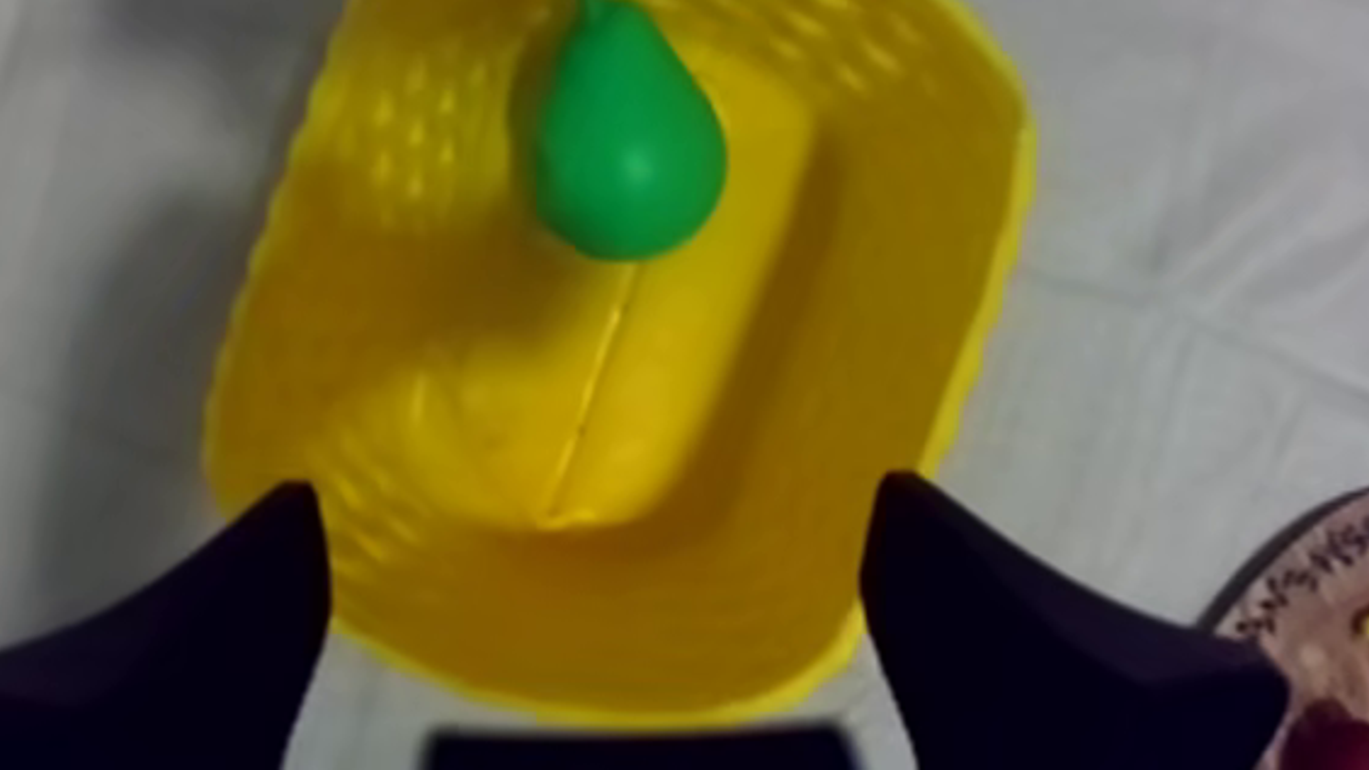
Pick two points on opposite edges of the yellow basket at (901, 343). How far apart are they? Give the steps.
Physical span ≈ 18.9 cm
Edges: (285, 169), (954, 417)
Apparent span = √((954 - 285)² + (417 - 169)²) = 713 px
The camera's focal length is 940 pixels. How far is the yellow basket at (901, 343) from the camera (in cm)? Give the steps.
Depth = focal length · physical span / apparent span = 940 · 18.9 / 713 = 24.9 cm
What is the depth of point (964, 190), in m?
0.25
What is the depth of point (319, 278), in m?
0.27
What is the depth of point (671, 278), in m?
0.35
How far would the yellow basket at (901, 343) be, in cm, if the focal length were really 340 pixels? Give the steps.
Depth = focal length · physical span / apparent span = 340 · 18.9 / 713 = 9.0 cm
